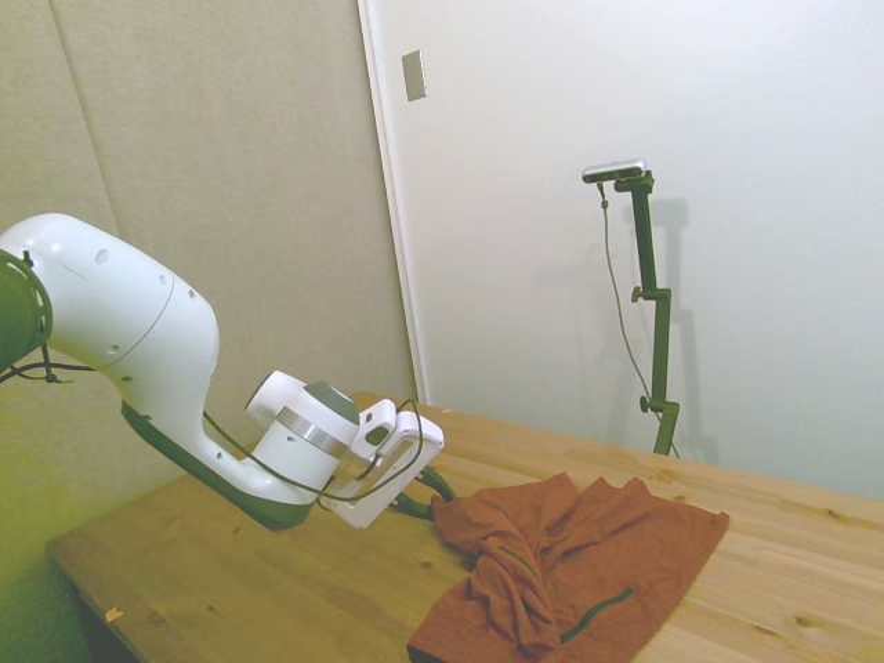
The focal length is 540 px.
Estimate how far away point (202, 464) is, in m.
0.556
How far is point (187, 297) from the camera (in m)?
0.501
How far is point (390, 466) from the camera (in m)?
0.780
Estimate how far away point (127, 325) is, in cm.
45.6
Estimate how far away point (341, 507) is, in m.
0.799
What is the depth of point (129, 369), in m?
0.478
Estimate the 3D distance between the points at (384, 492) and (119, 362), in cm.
43.2
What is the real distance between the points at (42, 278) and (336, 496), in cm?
49.5
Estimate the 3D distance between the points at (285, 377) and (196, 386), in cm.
20.5
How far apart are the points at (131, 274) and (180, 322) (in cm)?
5.6
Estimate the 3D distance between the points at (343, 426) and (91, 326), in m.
0.288
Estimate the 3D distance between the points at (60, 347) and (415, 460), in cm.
46.3
